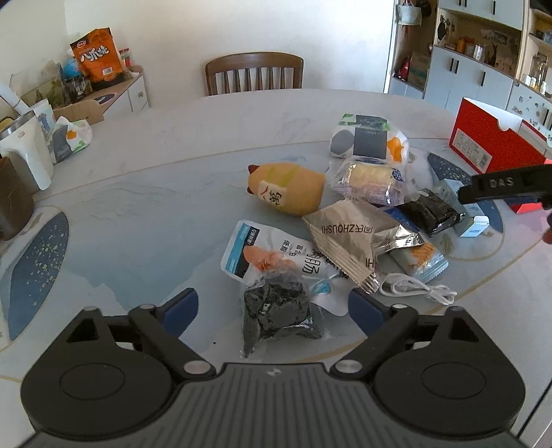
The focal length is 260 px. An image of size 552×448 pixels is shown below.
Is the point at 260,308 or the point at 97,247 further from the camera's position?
the point at 97,247

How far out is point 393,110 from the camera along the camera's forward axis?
523mm

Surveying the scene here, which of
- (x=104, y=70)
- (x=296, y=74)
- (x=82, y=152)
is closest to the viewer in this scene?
(x=82, y=152)

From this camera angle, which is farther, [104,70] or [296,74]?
[296,74]

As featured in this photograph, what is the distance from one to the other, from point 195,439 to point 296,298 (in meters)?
0.143

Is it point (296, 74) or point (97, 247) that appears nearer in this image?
point (97, 247)

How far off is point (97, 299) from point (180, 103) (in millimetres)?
513

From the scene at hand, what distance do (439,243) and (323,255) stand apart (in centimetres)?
13.4

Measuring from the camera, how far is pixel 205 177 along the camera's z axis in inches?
12.24

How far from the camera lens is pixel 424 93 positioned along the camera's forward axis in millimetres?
2132

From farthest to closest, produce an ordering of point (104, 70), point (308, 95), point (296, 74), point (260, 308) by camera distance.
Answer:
1. point (296, 74)
2. point (104, 70)
3. point (308, 95)
4. point (260, 308)

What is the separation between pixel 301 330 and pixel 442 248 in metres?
0.177

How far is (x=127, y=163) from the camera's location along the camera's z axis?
348 mm

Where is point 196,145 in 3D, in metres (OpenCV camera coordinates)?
(-0.120, -0.132, 0.374)

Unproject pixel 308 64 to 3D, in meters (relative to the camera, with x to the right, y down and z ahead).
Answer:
(0.181, -0.846, 1.115)

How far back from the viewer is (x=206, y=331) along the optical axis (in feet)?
0.571

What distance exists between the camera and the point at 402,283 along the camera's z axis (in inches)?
7.87

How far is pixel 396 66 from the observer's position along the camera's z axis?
2428mm

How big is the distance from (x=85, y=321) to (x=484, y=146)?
519 mm

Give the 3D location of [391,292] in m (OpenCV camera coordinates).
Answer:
(0.100, 0.053, 0.197)

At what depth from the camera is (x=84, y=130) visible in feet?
1.334

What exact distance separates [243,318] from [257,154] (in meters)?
0.242

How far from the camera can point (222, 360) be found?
0.158 m
